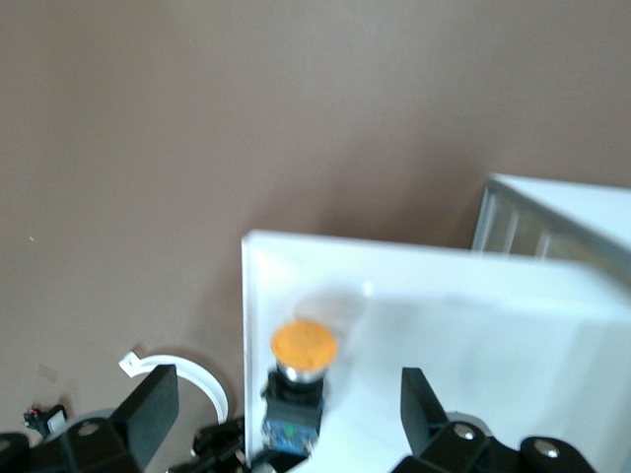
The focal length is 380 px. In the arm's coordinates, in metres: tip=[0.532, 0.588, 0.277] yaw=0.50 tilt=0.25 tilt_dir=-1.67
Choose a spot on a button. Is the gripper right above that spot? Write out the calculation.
Button: at (301, 359)
Going straight down, the gripper lands at: (315, 300)
Gap right in the image ~ -0.005 m
Gap up in the image ~ -0.024 m
Image right, in the arm's axes = (cos(yaw), sin(yaw)) = (cos(0.50), sin(0.50)) = (0.878, 0.479)
Image up, in the arm's axes = (-sin(yaw), cos(yaw)) = (-0.479, 0.878)
Move = gap right * image right + gap up * image up = -0.005 * (0.878, 0.479) + (-0.024) * (-0.479, 0.878) = (0.007, -0.023) m
Goal = tip + move = (0.532, 0.588) + (0.007, -0.023) = (0.539, 0.565) m
Distance to move = sqrt(0.007**2 + (-0.023)**2) = 0.024 m
Lined up (within 0.02 m)? 0.024 >= 0.02, so no
